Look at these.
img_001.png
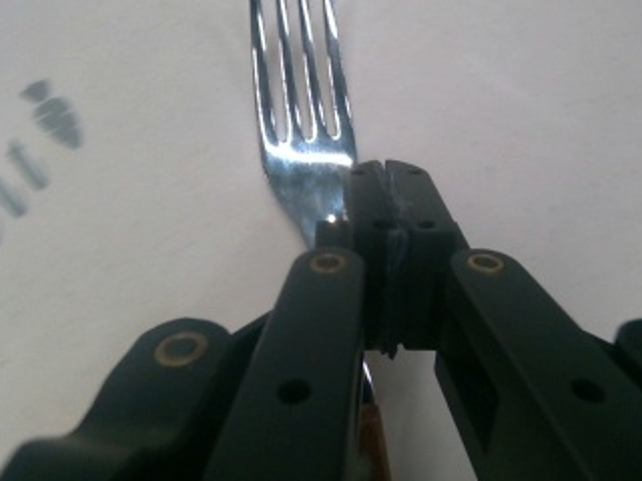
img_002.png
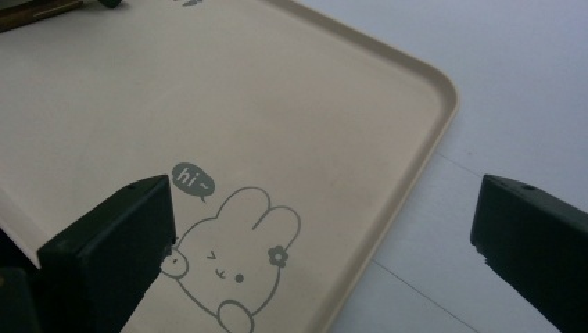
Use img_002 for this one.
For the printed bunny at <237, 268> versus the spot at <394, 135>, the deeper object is the spot at <394, 135>.
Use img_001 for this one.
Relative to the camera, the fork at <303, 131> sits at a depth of 0.113 meters.
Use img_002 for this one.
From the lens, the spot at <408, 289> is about 0.169 meters away.
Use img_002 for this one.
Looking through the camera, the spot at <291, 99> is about 0.231 meters away.
